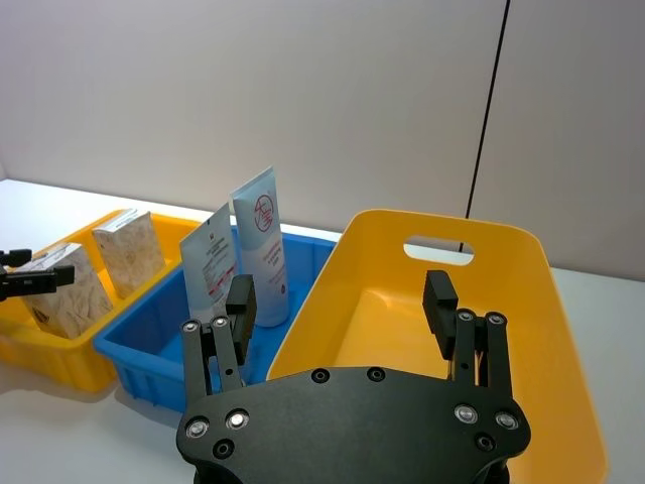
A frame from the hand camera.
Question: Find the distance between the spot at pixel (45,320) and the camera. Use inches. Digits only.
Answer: 15.0

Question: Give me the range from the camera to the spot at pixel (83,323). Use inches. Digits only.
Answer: 15.7

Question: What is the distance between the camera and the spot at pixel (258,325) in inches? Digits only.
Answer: 18.1

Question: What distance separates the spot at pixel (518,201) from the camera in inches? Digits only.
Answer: 21.3

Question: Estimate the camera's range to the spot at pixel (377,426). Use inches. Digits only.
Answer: 4.2

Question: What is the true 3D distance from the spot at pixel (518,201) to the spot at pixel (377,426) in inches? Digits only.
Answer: 20.2

